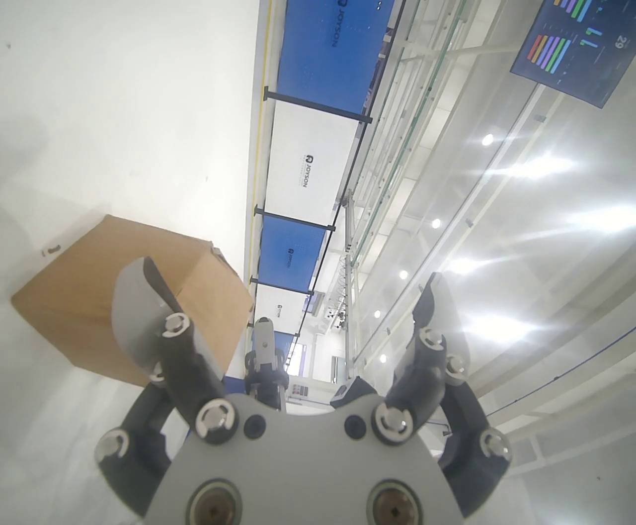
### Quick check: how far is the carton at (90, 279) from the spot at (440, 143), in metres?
6.038 m

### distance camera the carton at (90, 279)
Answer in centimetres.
12.8 cm

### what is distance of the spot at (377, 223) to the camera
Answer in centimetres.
591.8 cm

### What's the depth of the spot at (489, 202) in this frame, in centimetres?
389.7 cm

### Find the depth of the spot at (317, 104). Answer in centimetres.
255.2 cm

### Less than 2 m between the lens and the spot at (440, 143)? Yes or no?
no

